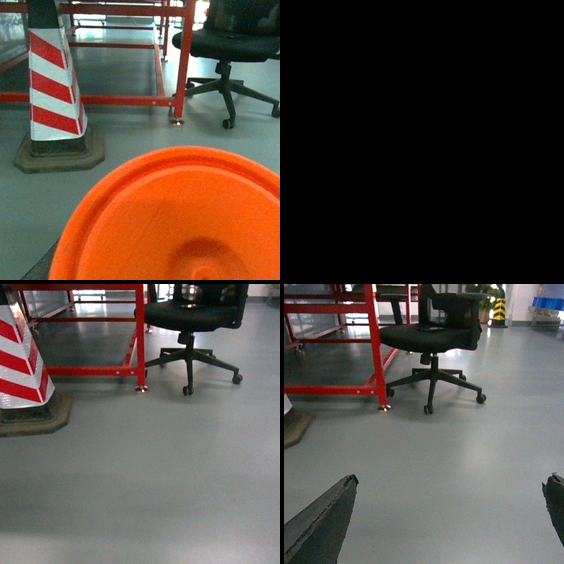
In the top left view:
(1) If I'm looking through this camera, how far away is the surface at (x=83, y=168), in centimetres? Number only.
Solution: 104.9
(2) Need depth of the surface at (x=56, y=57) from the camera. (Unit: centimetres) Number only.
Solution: 93.4
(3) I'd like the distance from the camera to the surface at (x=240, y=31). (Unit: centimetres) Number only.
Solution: 153.3
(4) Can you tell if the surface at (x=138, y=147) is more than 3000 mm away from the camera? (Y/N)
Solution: N.
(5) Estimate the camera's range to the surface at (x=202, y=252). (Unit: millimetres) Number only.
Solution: 85
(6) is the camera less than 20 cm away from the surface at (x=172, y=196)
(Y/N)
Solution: Y.
